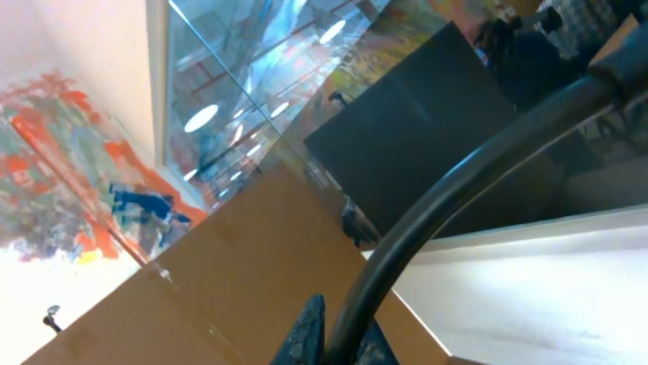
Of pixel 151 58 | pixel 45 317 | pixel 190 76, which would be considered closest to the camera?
pixel 151 58

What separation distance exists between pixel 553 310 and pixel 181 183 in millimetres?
2272

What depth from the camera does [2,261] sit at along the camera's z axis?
6.515ft

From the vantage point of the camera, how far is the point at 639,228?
1.531 feet

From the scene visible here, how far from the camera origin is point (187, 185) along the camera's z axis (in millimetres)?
2492

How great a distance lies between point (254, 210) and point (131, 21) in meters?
0.87

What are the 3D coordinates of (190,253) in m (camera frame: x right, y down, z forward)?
(-0.312, 0.166, 0.883)

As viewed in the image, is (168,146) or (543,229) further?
(168,146)

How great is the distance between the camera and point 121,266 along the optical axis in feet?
7.27

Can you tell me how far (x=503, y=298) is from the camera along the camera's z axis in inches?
29.75

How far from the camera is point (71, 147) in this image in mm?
2254

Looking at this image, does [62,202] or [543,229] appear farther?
[62,202]

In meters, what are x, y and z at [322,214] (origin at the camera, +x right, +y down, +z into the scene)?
(-0.002, 0.089, 1.055)

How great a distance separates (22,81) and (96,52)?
796 millimetres

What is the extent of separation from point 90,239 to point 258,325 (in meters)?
1.74

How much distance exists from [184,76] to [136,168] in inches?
39.17

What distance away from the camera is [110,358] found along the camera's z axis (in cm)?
76.6

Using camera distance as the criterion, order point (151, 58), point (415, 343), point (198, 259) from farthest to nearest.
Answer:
1. point (151, 58)
2. point (415, 343)
3. point (198, 259)

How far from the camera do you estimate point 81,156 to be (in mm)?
2264

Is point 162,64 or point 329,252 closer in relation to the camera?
point 329,252

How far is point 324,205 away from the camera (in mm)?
1066

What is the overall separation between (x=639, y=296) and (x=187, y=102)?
182.3 centimetres

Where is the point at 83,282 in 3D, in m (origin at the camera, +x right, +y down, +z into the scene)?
(-1.337, 0.557, 2.111)
